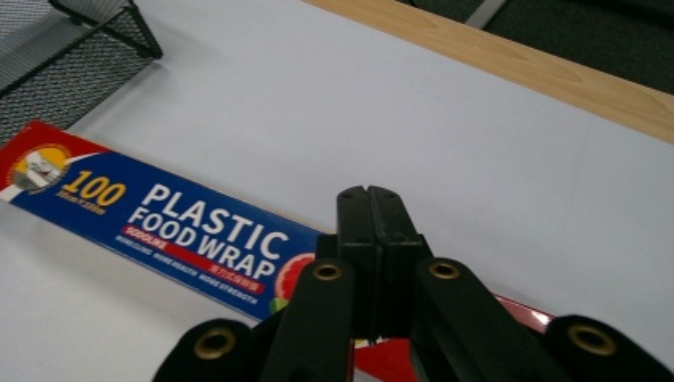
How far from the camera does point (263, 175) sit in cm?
25.8

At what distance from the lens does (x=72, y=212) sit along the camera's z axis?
0.616 ft

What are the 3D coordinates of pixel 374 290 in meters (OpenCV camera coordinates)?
(0.009, 0.024, 0.081)

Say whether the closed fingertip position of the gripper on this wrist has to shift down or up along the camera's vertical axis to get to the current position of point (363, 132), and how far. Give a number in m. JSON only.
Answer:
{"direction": "up", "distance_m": 0.052}

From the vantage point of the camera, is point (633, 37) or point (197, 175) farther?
point (633, 37)

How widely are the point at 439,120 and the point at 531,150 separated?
71 mm

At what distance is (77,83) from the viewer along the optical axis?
0.264 meters

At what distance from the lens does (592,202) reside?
236 millimetres

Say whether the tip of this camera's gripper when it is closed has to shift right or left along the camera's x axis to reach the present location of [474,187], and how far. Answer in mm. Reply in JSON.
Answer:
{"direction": "right", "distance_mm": 89}

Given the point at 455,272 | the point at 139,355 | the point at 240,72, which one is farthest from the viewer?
the point at 240,72

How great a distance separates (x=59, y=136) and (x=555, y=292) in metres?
0.323

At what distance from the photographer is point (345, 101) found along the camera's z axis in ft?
0.941

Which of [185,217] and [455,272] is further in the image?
[185,217]

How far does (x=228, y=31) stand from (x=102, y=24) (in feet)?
0.367

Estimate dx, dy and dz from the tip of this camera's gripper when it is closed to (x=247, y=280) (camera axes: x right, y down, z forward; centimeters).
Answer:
(-5.1, 3.6, 5.0)

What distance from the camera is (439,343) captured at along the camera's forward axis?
6.2cm

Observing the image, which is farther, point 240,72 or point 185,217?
point 240,72

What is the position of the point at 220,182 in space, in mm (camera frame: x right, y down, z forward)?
(-87, -6, 257)

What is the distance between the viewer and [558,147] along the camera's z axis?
257 millimetres

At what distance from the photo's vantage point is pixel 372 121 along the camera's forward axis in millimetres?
276

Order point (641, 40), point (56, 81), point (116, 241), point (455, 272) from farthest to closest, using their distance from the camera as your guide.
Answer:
1. point (641, 40)
2. point (56, 81)
3. point (116, 241)
4. point (455, 272)

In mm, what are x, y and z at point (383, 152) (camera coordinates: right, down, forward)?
(36, -29, 262)

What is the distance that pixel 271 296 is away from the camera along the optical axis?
159mm

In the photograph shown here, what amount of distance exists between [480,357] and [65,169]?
23.8 cm

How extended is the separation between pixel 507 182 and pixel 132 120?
0.303m

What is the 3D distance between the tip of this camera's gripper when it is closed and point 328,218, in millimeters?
128

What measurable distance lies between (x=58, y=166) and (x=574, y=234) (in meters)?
0.326
